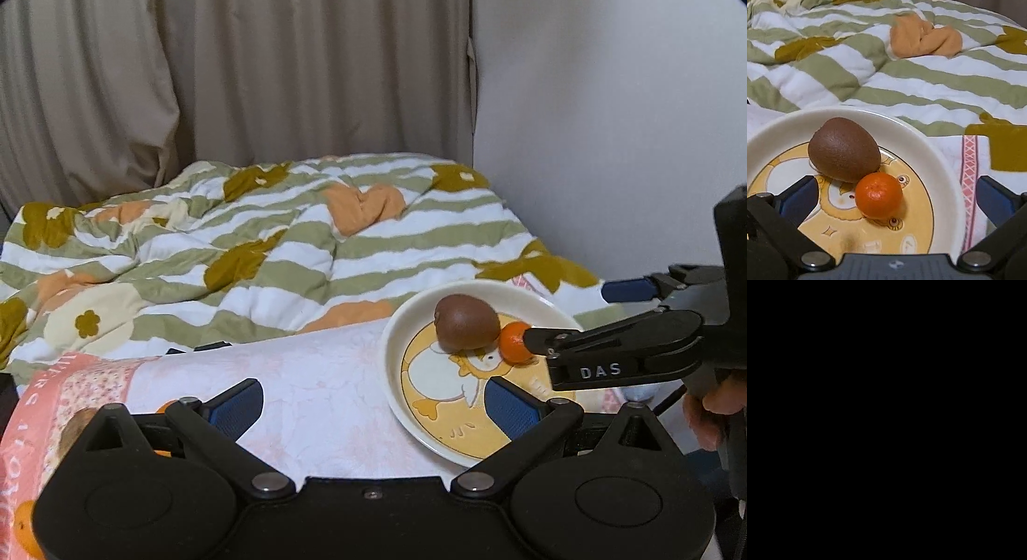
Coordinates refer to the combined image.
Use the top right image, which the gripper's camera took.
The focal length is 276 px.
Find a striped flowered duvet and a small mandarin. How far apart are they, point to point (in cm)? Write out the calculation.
Striped flowered duvet: at (854, 61), depth ≈ 65.0 cm
Small mandarin: at (878, 195), depth ≈ 19.7 cm
Offset across the image ≈ 20.5 cm
Depth offset = 65.0 - 19.7 = 45.3 cm
Straight-line distance = √(offset across the image² + depth offset²) = √(20.5² + 45.3²) = 49.7 cm
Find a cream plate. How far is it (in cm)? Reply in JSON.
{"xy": [939, 168], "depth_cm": 22.4}
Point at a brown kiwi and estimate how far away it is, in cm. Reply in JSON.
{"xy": [842, 155], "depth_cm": 21.5}
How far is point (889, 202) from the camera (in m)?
0.196
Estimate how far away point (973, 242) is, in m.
0.198
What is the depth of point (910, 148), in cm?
24.7
